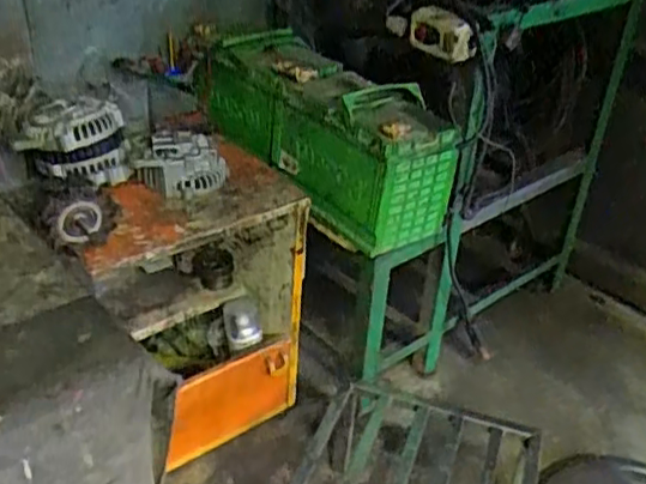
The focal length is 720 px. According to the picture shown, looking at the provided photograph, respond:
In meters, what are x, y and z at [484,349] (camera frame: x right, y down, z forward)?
(0.337, 0.223, 1.487)

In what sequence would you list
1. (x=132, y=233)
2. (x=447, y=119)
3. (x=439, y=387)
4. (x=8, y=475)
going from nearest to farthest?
(x=8, y=475)
(x=132, y=233)
(x=447, y=119)
(x=439, y=387)

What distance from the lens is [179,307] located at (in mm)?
1342

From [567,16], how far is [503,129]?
0.243m

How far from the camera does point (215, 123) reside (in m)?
1.375

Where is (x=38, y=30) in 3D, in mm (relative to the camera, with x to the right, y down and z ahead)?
(-502, -375, 1292)

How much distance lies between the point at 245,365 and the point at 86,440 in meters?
0.576

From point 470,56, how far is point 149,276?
735 millimetres

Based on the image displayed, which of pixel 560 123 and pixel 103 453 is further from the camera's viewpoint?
pixel 560 123

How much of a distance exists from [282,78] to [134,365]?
70.7 centimetres

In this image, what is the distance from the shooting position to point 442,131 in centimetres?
116.2

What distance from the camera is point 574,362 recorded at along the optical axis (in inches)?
60.83

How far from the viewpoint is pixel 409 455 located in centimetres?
111.4

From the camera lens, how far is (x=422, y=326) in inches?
57.33

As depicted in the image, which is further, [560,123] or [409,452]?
[560,123]

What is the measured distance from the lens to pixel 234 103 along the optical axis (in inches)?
51.44

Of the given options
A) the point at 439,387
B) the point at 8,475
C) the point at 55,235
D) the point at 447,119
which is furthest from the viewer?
the point at 439,387

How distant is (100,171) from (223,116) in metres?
0.297

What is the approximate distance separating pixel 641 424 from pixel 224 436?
820mm

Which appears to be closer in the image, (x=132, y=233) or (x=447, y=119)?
(x=132, y=233)

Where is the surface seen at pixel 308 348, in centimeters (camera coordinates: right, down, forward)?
(-2.9, 21.5, 146.0)

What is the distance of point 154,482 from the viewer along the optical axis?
81.6 cm

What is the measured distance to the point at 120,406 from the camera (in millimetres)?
718
